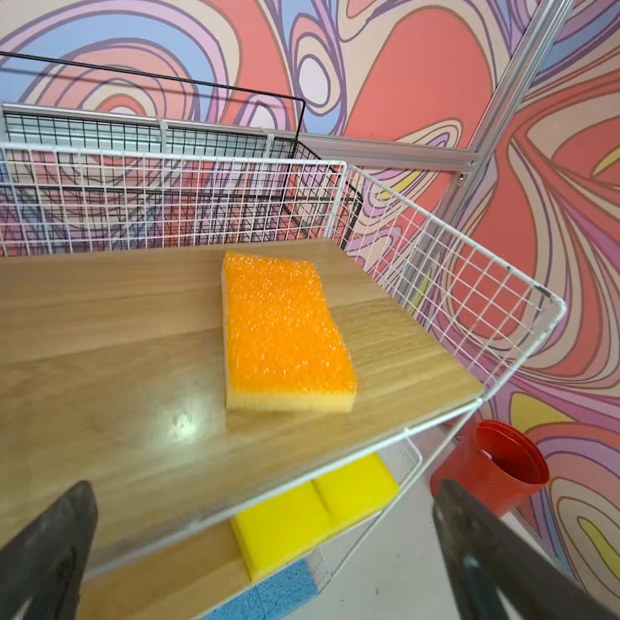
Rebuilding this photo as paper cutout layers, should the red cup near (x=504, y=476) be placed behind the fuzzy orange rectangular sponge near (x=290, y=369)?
Yes.

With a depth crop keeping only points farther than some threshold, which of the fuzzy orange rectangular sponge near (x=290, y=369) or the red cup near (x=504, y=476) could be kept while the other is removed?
The red cup.

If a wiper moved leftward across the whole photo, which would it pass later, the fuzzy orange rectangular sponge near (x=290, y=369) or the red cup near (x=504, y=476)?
The fuzzy orange rectangular sponge.

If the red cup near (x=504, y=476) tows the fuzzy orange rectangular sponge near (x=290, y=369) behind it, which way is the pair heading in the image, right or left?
Right.

